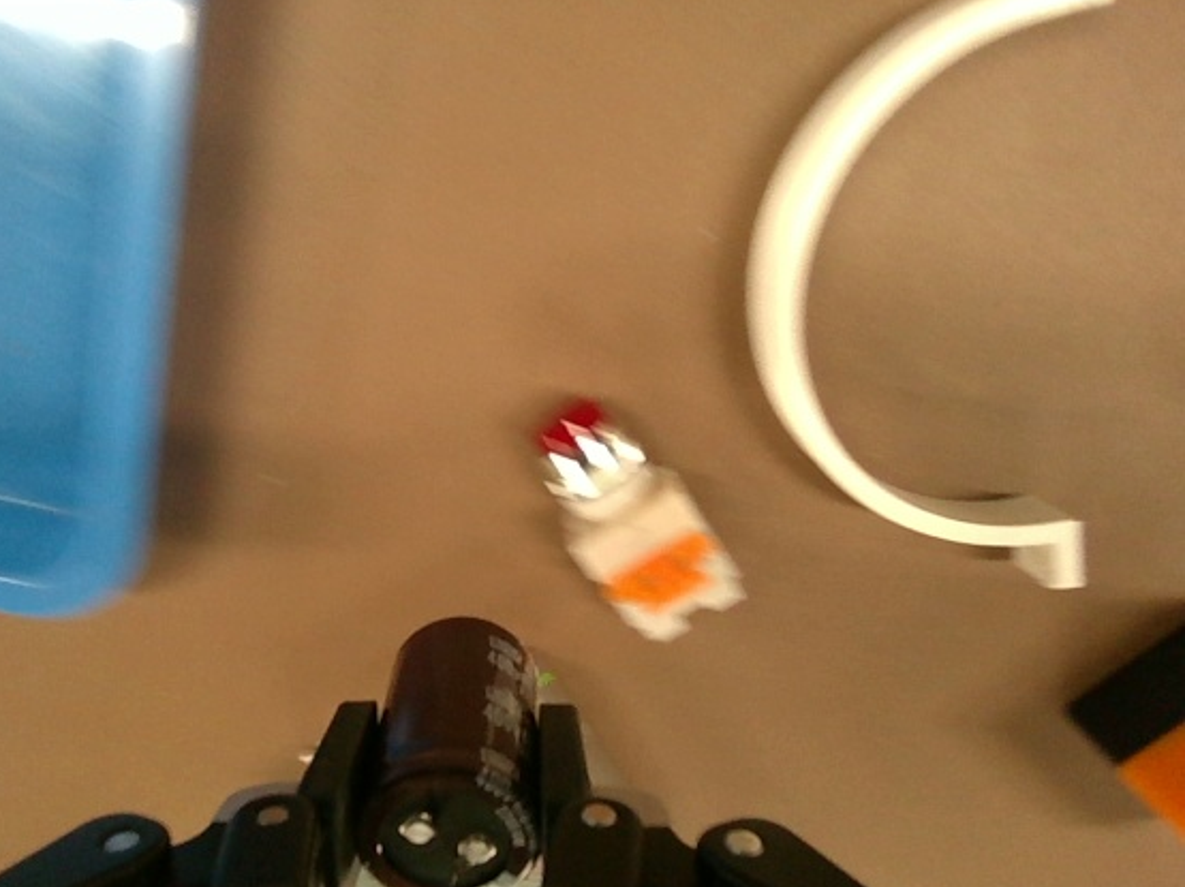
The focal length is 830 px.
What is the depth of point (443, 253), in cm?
25.0
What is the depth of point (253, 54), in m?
0.232
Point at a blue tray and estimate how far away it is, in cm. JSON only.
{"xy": [3, 90], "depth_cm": 23.5}
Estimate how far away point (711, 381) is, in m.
0.263
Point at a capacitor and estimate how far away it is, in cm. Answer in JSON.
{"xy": [450, 813], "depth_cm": 12.5}
